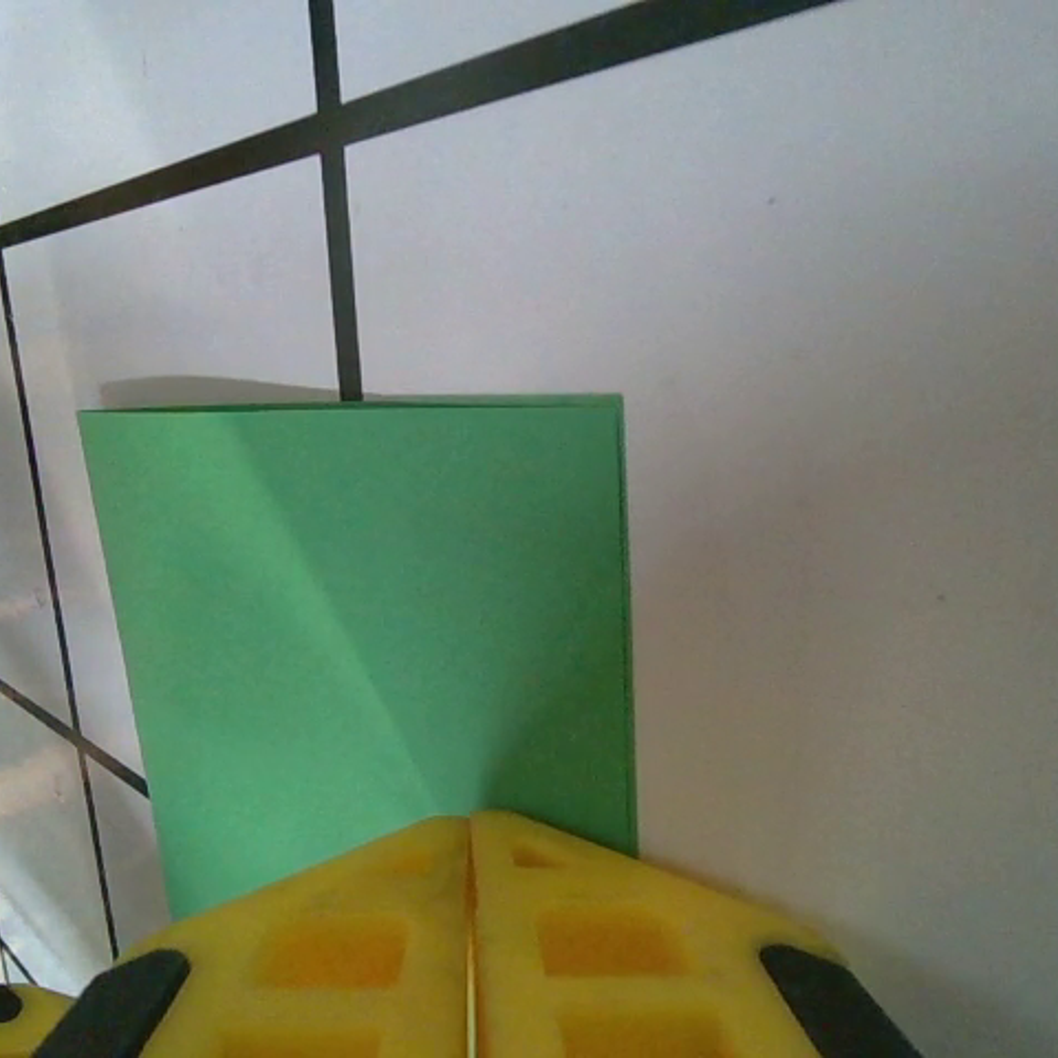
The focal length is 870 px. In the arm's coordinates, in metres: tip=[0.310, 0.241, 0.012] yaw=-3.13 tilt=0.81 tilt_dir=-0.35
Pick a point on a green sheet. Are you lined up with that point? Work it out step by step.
Green sheet: pixel (371, 596)
Going straight down, the gripper lands at: (486, 850)
Error right in the picture ≈ -0.015 m
Error up in the picture ≈ 0.027 m
Picture right, in the arm's axes = (cos(yaw), sin(yaw)) = (cos(-3.13), sin(-3.13)) = (-1.000, -0.012)
Picture up, in the arm's axes = (-sin(yaw), cos(yaw)) = (0.012, -1.000)
Move = error right × picture right + error up × picture up = -0.015 × (-1.000, -0.012) + 0.027 × (0.012, -1.000) = (0.015, -0.027) m
New position = tip + move = (0.310, 0.241) + (0.015, -0.027) = (0.325, 0.214) m
Length of the move = √(0.015² + (-0.027)²) = 0.031 m
Lined up (within 0.02 m)? 0.031 ≥ 0.02, so no
